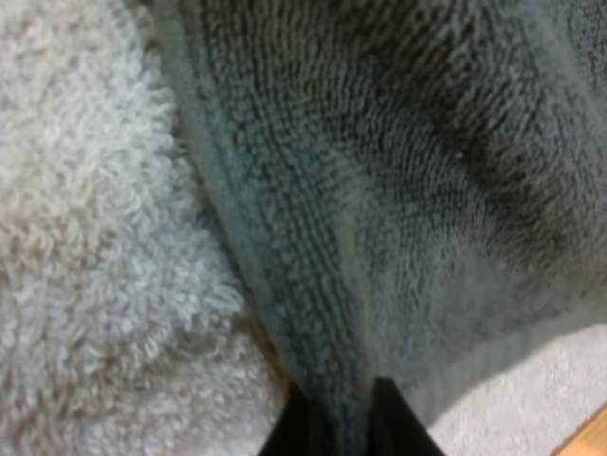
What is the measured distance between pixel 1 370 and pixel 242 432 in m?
0.050

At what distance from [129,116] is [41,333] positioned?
3.5cm

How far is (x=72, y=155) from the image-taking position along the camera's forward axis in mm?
82

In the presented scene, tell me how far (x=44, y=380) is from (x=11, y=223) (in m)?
0.026

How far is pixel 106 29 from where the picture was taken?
0.253 ft

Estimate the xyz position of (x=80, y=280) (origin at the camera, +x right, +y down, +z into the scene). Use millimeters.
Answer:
(-36, 6, 88)

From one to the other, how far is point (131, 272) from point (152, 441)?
38 mm

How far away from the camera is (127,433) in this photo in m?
0.105

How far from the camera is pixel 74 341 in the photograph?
0.292 feet

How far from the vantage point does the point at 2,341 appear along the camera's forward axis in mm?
84

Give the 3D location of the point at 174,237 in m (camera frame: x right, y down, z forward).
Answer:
(-0.023, 0.000, 0.092)

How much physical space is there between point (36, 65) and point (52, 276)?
30 mm

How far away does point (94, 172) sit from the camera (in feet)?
0.266

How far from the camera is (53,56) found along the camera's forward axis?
7.7 centimetres

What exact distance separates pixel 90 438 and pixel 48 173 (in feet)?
0.156

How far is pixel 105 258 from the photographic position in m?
0.087

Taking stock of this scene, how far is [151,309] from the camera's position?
9.1 centimetres

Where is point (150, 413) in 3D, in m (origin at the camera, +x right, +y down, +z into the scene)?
(-0.030, 0.032, 0.106)
